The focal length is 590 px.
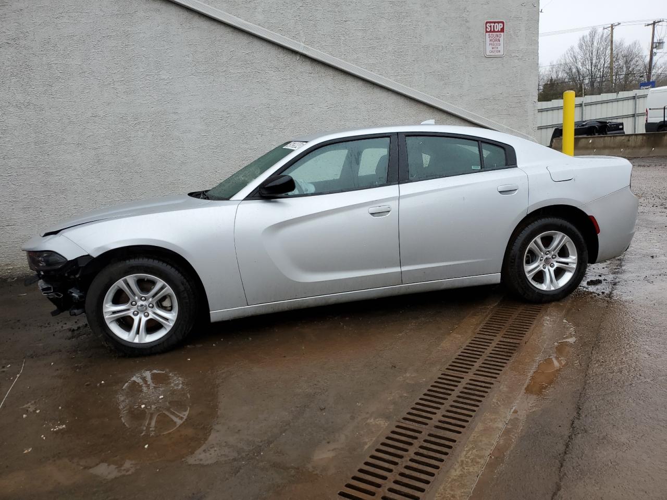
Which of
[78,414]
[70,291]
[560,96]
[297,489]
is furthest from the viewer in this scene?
[560,96]

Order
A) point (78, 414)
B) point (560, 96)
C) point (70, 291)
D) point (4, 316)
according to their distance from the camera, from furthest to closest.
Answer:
point (560, 96) → point (4, 316) → point (70, 291) → point (78, 414)

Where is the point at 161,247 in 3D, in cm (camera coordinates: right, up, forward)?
(-128, 2, 436)

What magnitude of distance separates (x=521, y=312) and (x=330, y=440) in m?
2.45

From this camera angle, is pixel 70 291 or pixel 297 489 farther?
pixel 70 291

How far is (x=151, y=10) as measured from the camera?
24.5 ft

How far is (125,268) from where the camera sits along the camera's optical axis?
4.32m

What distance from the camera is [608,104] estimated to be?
32.0 metres

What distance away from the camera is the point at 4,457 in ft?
10.4

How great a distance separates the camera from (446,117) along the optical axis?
8.41m

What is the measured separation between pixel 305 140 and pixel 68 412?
8.94 ft

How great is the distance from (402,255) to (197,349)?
1765 mm

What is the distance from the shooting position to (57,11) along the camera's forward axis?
7.29 m

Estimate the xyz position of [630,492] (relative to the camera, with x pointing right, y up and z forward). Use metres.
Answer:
(1.27, -1.04, 2.51)

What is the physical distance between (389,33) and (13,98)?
4.96 meters

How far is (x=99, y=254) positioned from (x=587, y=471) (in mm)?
3456

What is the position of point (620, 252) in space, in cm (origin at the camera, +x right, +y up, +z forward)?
(254, -2, 518)

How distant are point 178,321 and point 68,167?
410 centimetres

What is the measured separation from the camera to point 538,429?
3.06 metres

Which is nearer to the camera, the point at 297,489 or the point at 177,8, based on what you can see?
the point at 297,489

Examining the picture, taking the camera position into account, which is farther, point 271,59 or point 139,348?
point 271,59

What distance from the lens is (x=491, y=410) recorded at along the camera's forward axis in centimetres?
332

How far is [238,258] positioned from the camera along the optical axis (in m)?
4.43
